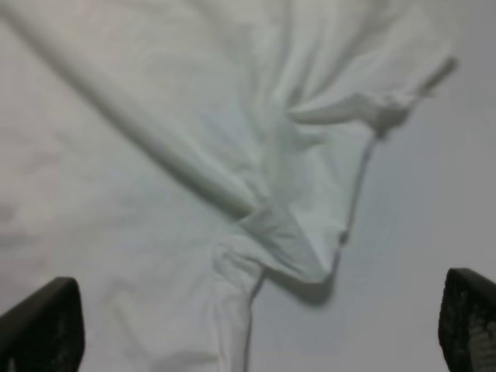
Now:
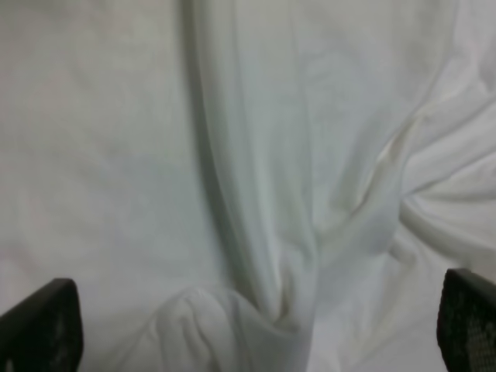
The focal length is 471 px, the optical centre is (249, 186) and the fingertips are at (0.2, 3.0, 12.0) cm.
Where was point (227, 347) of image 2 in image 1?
[262, 252]
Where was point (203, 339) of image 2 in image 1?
[247, 259]
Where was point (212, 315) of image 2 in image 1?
[239, 242]
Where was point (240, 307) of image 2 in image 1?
[246, 223]
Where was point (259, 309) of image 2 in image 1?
[251, 212]
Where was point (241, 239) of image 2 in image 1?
[216, 189]
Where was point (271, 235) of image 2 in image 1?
[228, 174]
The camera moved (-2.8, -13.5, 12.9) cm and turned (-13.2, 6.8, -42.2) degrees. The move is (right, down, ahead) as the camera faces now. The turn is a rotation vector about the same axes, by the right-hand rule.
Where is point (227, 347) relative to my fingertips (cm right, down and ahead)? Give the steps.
In image 1: (262, 252)
Lens distortion: small
With the camera's turn undone = (262, 252) rotated by (13.2, -6.8, 42.2) degrees = (201, 124)
Disparity in y = 124 − 347 = -223 px
Pixels from centre = 124 − 186 = -62 px
Depth = (focal length × move down − pixels from centre × move ahead) / disparity = (471 × (-13.5) − (-62) × 12.9) / (-223) = (-6358.5 − (-799.8)) / (-223) = -5558.7 / (-223) = 24.9 cm
Right of the camera = (x − centre x) × depth / focal length = (227 − 249) × 24.9 / 471 = -1.2 cm
Down from the camera = (y − centre y) × depth / focal length = (347 − 186) × 24.9 / 471 = 8.5 cm
From the fingertips = (right, down, depth) − fingertips = (-1.2, 8.5, 24.9) − (0.2, 3.0, 12.0) = (-1.4, 5.5, 12.9) cm
Would closing now pinch that exact spot? no
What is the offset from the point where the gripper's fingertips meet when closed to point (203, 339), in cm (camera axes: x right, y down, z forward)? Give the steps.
In image 1: (247, 259)
Lens distortion: small
With the camera's turn undone = (247, 259) rotated by (13.2, -6.8, 42.2) degrees = (185, 119)
Disparity in y = 119 − 339 = -220 px
Pixels from centre = 119 − 186 = -67 px
Depth = (focal length × move down − pixels from centre × move ahead) / disparity = (471 × (-13.5) − (-67) × 12.9) / (-220) = (-6358.5 − (-864.3)) / (-220) = -5494.2 / (-220) = 25.0 cm
Right of the camera = (x − centre x) × depth / focal length = (203 − 249) × 25.0 / 471 = -2.4 cm
Down from the camera = (y − centre y) × depth / focal length = (339 − 186) × 25.0 / 471 = 8.1 cm
From the fingertips = (right, down, depth) − fingertips = (-2.4, 8.1, 25.0) − (0.2, 3.0, 12.0) = (-2.6, 5.1, 13.0) cm
Would closing now pinch that exact spot? no
